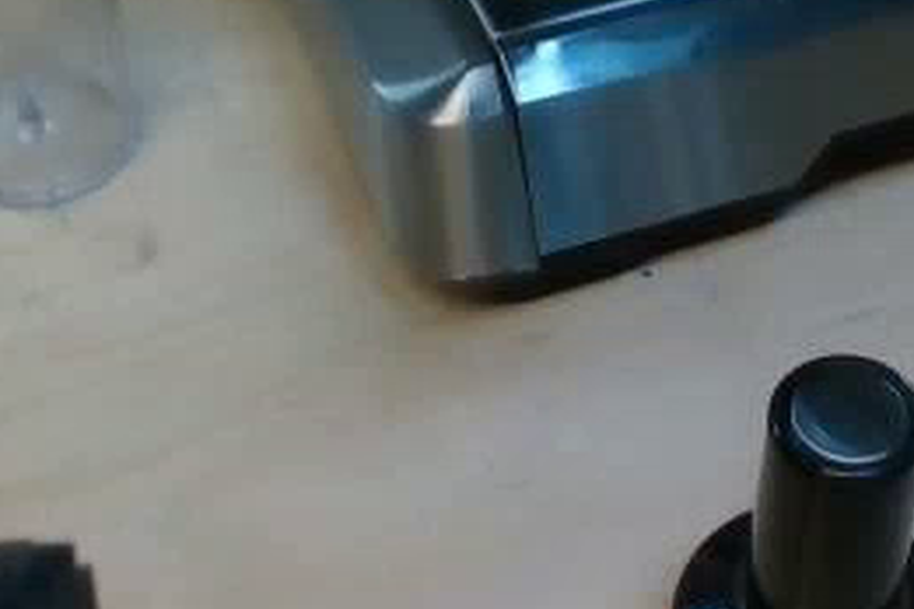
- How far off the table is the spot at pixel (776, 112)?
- Its height is 0.035m.
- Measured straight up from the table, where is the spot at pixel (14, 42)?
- It's 0.045m up.
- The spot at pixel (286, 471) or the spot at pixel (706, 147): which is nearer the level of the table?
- It's the spot at pixel (286, 471).
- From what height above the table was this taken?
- It's 0.319m up.
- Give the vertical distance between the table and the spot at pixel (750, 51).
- It's 0.051m up.
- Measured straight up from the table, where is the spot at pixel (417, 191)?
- It's 0.033m up.
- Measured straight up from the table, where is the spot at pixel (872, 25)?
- It's 0.049m up.
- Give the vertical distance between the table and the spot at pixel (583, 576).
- Its height is 0.000m.
